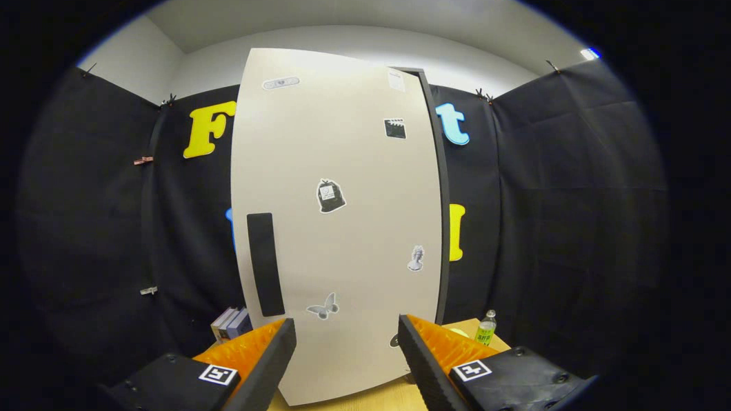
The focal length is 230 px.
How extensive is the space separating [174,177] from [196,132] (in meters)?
0.278

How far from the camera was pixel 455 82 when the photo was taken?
102.0 centimetres

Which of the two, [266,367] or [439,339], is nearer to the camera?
[266,367]

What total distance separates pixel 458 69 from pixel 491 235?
109.4cm

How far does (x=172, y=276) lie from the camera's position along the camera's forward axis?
74.4 cm

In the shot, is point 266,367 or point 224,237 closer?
point 266,367

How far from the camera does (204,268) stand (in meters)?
0.804

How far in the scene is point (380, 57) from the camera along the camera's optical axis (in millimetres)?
987

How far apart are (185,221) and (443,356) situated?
111.7 cm

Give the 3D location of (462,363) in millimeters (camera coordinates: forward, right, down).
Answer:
(71, 47, 80)

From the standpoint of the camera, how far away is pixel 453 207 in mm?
970

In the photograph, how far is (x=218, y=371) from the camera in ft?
0.166

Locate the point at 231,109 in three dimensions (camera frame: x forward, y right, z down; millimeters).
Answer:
(876, -637, -565)

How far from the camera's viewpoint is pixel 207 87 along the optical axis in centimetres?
87.4

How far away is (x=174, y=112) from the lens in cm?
81.0

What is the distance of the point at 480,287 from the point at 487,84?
4.445 feet

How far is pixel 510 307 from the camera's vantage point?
2.940ft

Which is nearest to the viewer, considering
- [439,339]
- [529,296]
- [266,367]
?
[266,367]

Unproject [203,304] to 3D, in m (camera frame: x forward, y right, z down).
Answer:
(0.784, -0.777, 0.535)

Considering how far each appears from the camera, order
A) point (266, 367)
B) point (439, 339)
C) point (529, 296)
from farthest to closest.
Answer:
point (529, 296) > point (439, 339) > point (266, 367)

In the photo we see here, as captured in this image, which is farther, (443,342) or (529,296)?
(529,296)

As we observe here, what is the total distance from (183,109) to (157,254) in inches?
35.40
